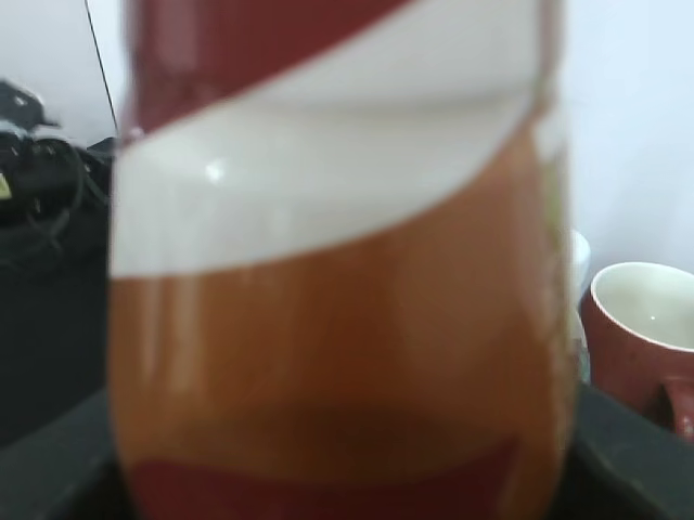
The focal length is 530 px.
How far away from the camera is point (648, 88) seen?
0.41 metres

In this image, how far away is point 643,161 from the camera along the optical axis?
0.43m

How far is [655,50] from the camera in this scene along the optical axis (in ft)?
1.31

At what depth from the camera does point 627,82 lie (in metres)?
0.42

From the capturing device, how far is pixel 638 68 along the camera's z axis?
410mm

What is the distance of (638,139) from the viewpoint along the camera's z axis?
1.412 ft

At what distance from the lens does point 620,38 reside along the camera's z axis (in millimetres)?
409
